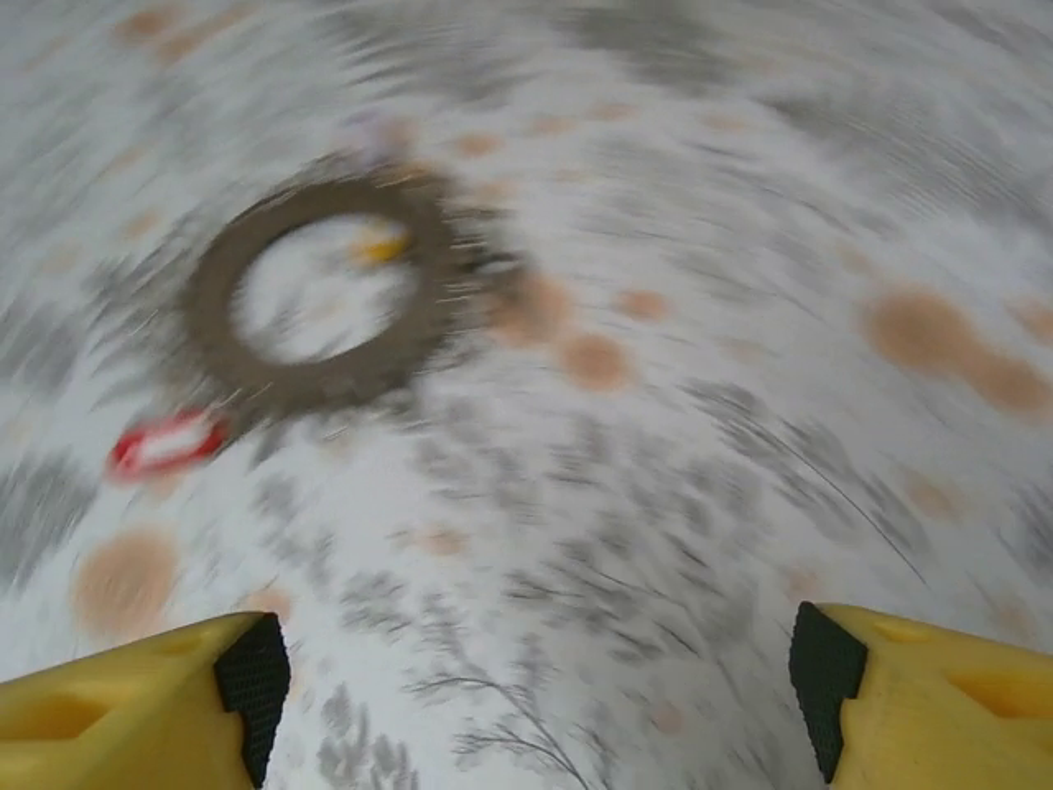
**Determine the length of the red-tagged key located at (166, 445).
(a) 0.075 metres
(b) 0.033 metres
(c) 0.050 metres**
c

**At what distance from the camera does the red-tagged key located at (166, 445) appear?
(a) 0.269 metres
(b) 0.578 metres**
a

